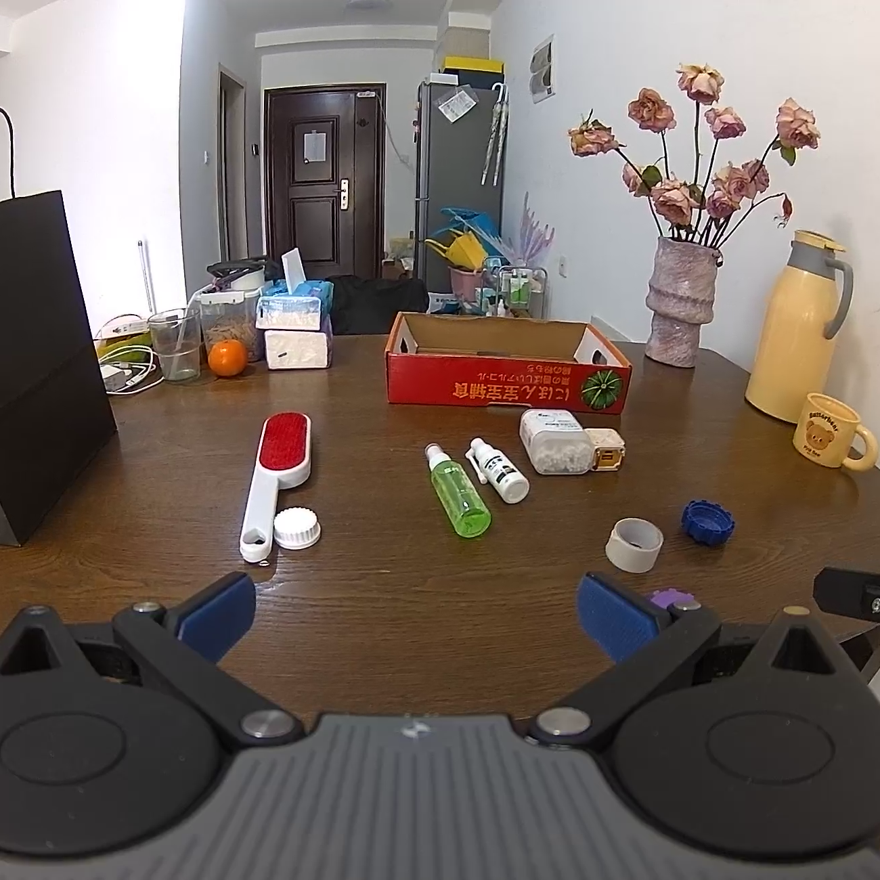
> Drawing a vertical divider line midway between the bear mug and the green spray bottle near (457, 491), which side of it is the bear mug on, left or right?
Right.
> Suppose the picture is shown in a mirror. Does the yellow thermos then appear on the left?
Yes.
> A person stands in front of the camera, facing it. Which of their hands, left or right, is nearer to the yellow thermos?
Left.
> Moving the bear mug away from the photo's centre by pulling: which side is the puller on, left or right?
Right.
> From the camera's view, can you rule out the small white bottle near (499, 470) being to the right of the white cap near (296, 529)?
No.
